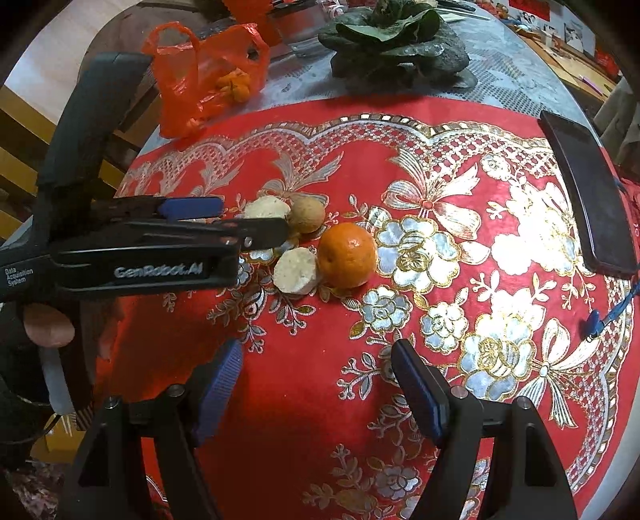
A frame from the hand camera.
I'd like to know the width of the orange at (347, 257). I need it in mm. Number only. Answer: 32
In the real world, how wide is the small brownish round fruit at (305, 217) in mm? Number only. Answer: 22
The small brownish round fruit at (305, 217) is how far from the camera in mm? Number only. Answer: 153
